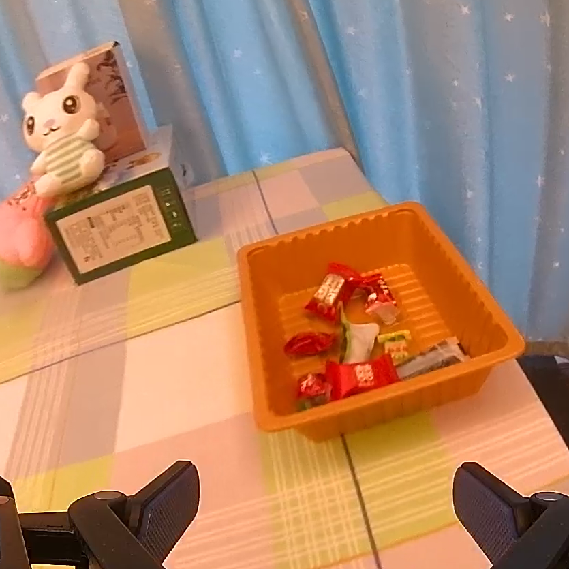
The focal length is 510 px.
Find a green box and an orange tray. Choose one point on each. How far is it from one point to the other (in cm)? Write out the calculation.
Green box: at (132, 216), depth ≈ 67.6 cm
Orange tray: at (443, 299), depth ≈ 50.7 cm
Gap in the image plane ≈ 41.6 cm
Depth gap = 67.6 - 50.7 = 16.9 cm
Straight-line distance = √(gap in the image plane² + depth gap²) = √(41.6² + 16.9²) = 44.9 cm
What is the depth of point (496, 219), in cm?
105.5
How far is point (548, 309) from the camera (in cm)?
125.5
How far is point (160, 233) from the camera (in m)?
0.705
